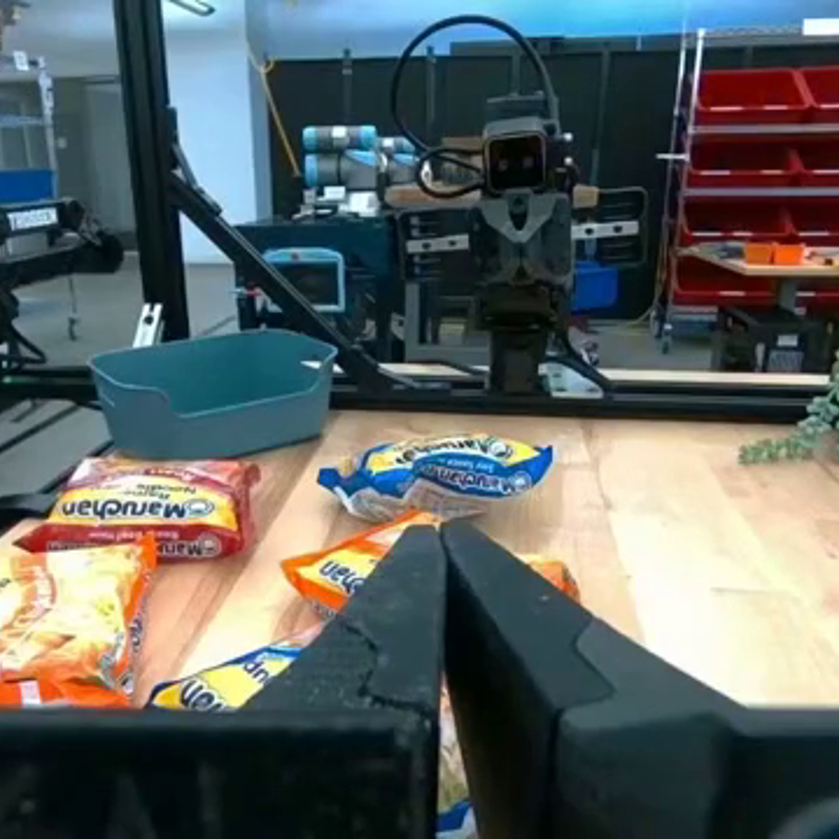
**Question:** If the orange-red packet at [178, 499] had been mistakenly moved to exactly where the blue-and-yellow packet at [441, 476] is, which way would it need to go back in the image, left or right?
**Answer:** left

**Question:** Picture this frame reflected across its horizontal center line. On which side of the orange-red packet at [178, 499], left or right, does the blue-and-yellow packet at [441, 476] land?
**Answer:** right

